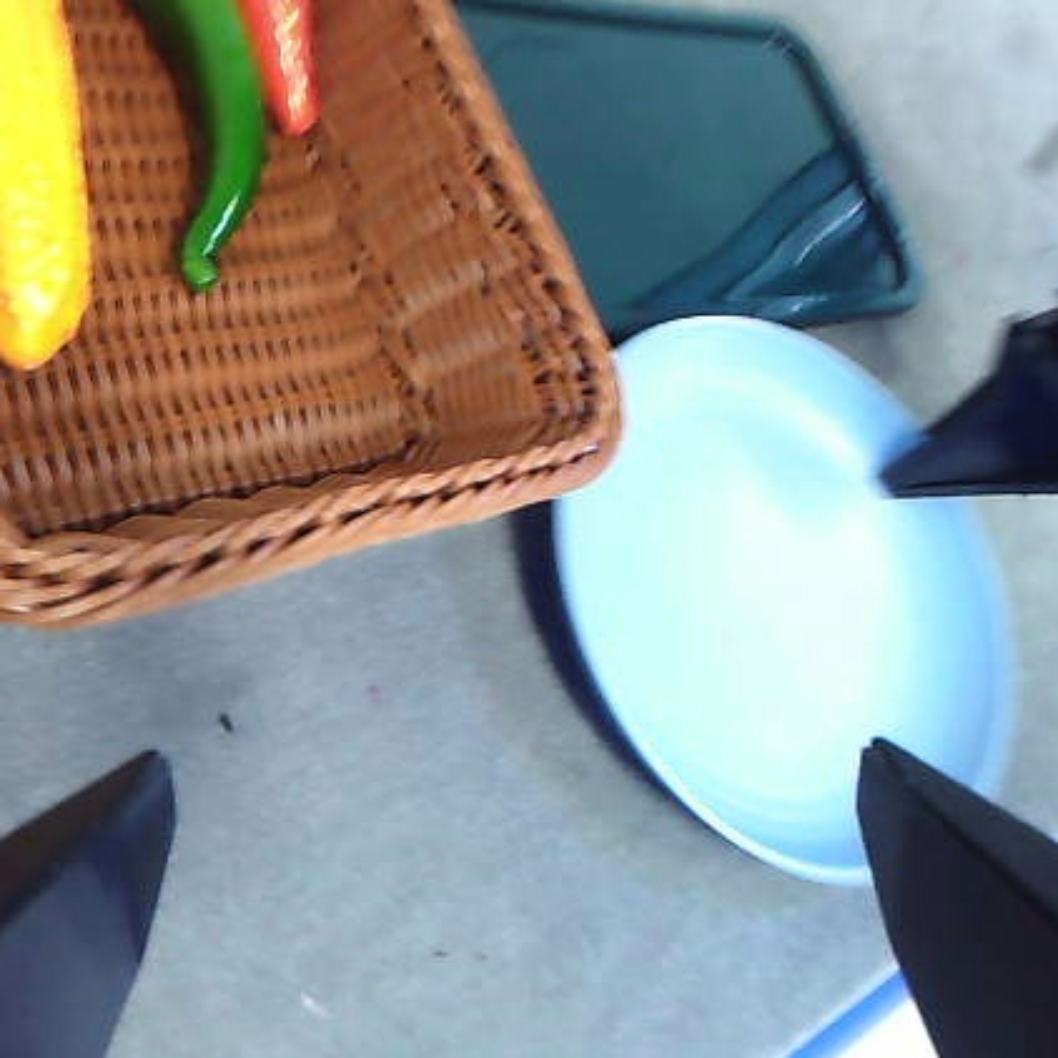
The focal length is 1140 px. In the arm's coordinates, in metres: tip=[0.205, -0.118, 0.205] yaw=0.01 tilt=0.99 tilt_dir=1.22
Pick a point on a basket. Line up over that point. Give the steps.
Basket: pixel (239, 540)
Spot straight below the gripper: (144, 1001)
Error right in the image ≈ -0.009 m (as if seen from straight overhead; perspective puts the point's pixel right of the landing spot)
Error up in the image ≈ 0.084 m
Image right, in the arm's axes = (cos(yaw), sin(yaw)) = (cos(0.01), sin(0.01)) = (1.000, 0.010)
Image up, in the arm's axes = (-sin(yaw), cos(yaw)) = (-0.010, 1.000)
Move = error right × image right + error up × image up = -0.009 × (1.000, 0.010) + 0.084 × (-0.010, 1.000) = (-0.010, 0.084) m
Goal = tip + move = (0.205, -0.118) + (-0.010, 0.084) = (0.195, -0.034) m
Length of the move = √((-0.010)² + 0.084²) = 0.085 m
Lined up before moving (within 0.02 m)? 0.085 ≥ 0.02, so no
